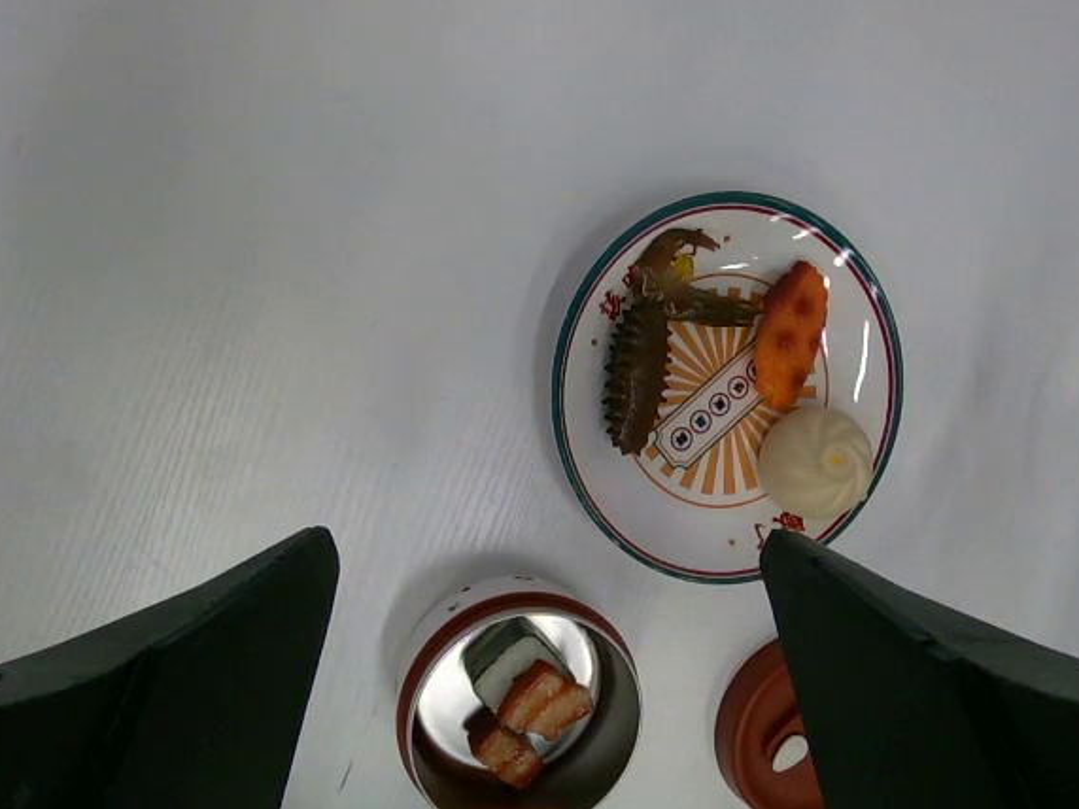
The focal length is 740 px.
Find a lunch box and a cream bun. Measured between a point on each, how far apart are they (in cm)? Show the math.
Lunch box: at (592, 749), depth ≈ 37.1 cm
Cream bun: at (817, 462), depth ≈ 37.0 cm
Offset across the image ≈ 18.4 cm
Depth offset = 37.1 - 37.0 = 0.1 cm
Distance = sqrt(offset across the image^2 + depth offset^2) = sqrt(18.4^2 + 0.1^2) = 18.4 cm
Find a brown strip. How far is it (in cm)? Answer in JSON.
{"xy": [637, 363], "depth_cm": 35.7}
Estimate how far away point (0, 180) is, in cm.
29.9
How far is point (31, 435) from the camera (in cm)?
31.1
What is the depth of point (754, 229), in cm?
37.9
